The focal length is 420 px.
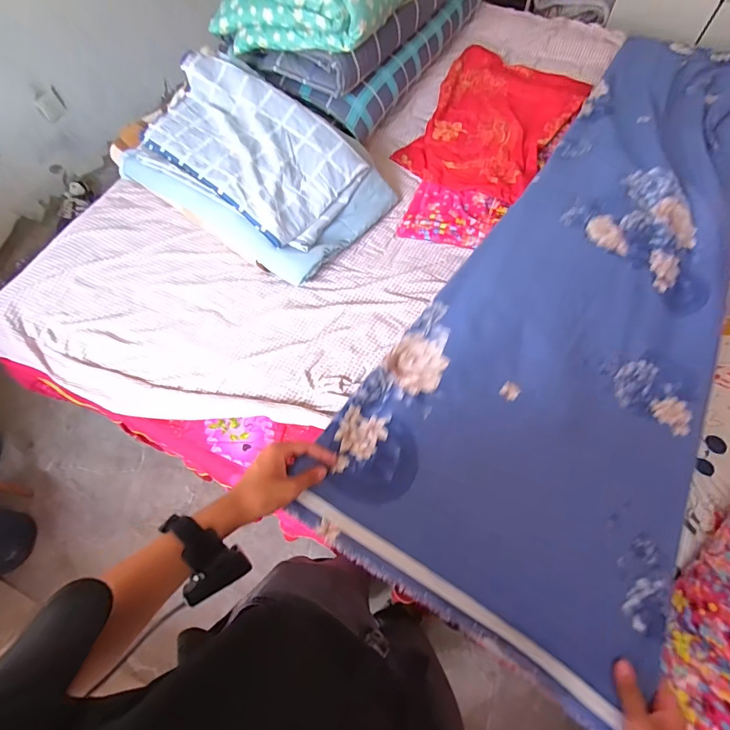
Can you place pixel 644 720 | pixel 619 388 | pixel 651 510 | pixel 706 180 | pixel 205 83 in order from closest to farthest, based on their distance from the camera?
1. pixel 644 720
2. pixel 651 510
3. pixel 619 388
4. pixel 706 180
5. pixel 205 83

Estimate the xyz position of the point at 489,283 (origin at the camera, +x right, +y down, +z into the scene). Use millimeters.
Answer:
(212, -139, 720)

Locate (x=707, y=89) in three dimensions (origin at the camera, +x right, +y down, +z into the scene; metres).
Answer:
(0.992, -0.798, 1.225)

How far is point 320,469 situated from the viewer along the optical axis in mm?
519

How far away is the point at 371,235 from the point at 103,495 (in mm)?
1220

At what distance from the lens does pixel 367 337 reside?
1.064m

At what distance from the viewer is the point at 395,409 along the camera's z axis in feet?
1.918

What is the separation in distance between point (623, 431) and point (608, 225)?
0.413m

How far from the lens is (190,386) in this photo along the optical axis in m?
1.020

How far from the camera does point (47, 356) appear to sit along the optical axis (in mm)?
1049

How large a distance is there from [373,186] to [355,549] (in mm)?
985

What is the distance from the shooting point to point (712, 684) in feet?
1.936

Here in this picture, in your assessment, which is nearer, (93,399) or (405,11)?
(93,399)

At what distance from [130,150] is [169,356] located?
1.909ft

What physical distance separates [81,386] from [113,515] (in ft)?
2.026

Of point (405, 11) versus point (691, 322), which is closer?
point (691, 322)

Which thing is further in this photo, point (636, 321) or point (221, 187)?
point (221, 187)

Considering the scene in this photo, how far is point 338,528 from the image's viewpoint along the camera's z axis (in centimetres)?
48.7

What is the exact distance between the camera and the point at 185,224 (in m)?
1.196

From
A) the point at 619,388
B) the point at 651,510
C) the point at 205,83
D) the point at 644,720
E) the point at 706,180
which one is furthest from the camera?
the point at 205,83

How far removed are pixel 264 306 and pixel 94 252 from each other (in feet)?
1.623

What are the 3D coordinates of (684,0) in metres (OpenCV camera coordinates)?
(1.234, -1.408, 1.633)

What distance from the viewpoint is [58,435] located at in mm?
1374
